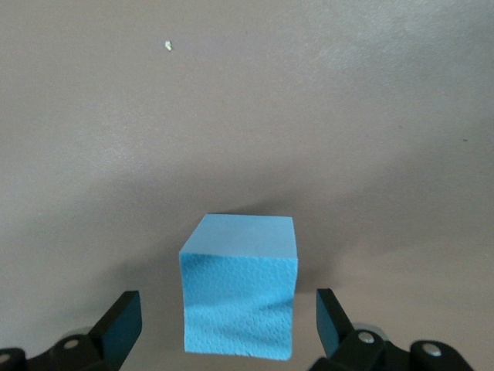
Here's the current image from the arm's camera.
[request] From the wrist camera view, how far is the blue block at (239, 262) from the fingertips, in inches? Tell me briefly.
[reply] The Euclidean distance from the gripper fingertips to the blue block at (239, 262) is 1.4 inches.
